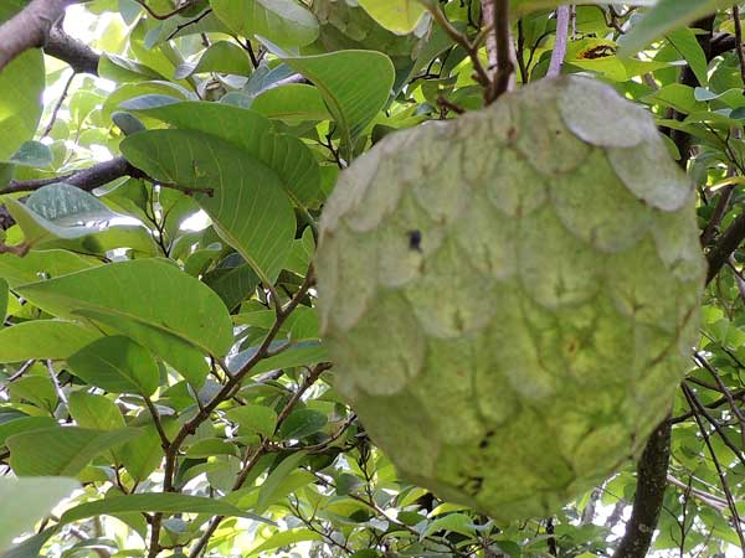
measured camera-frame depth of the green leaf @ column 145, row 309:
67.9cm
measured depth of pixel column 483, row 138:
53.4cm
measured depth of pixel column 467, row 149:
53.1cm
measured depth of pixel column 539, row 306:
50.5cm
